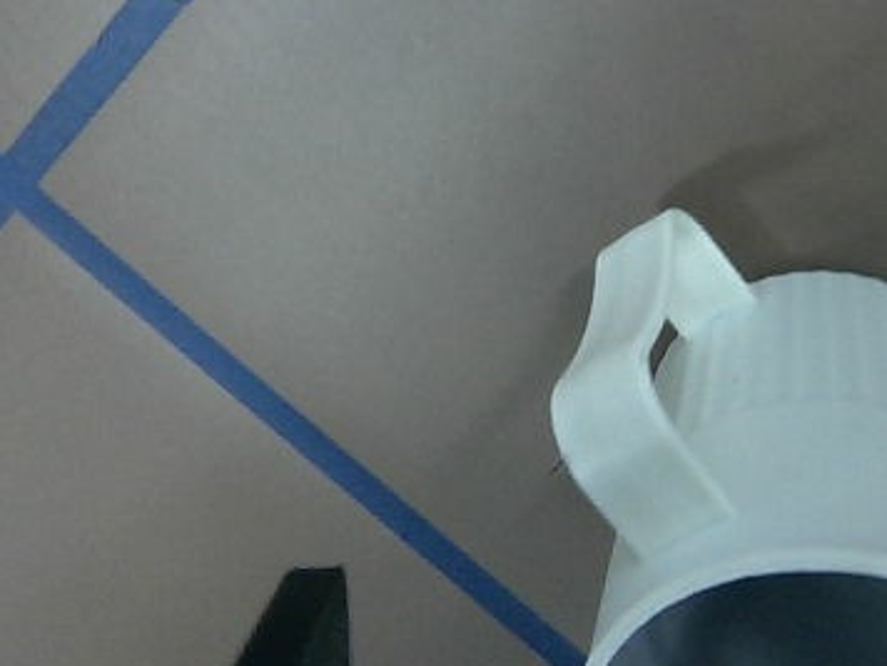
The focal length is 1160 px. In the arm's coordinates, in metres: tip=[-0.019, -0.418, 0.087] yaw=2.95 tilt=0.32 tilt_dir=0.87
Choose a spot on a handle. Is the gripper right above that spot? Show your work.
Handle: pixel (644, 392)
Going straight down, the gripper lands at: (696, 541)
Error right in the picture ≈ -0.008 m
Error up in the picture ≈ 0.021 m
Picture right, in the arm's axes = (cos(yaw), sin(yaw)) = (cos(2.95), sin(2.95)) = (-0.982, 0.190)
Picture up, in the arm's axes = (-sin(yaw), cos(yaw)) = (-0.190, -0.982)
Move = error right · picture right + error up · picture up = -0.008 · (-0.982, 0.190) + 0.021 · (-0.190, -0.982) = (0.004, -0.022) m
Target = tip + move = (-0.019, -0.418) + (0.004, -0.022) = (-0.015, -0.440) m
Length of the move = √(0.004² + (-0.022)²) = 0.022 m
Lined up (within 0.02 m)? 0.022 ≥ 0.02, so no
